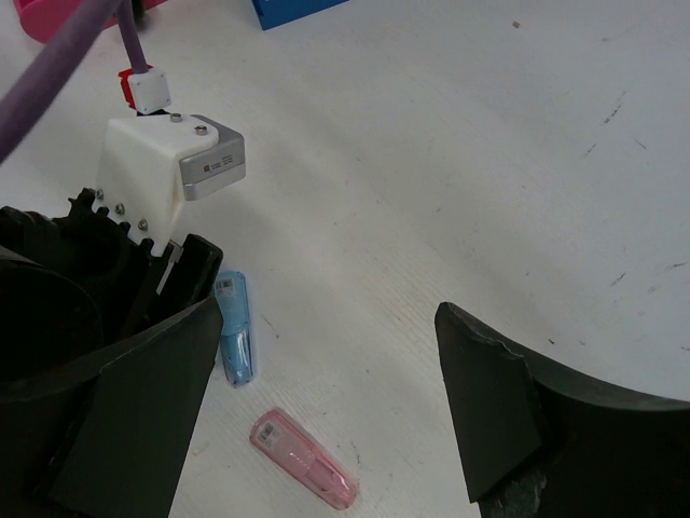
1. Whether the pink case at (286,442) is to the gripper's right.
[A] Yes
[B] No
[B]
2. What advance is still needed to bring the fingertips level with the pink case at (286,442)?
0.7 cm
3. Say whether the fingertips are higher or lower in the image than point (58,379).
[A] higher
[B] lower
[A]
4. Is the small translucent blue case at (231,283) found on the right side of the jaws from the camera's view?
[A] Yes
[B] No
[B]
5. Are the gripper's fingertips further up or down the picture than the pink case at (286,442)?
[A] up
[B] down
[A]
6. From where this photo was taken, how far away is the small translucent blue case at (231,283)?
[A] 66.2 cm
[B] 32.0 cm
[B]
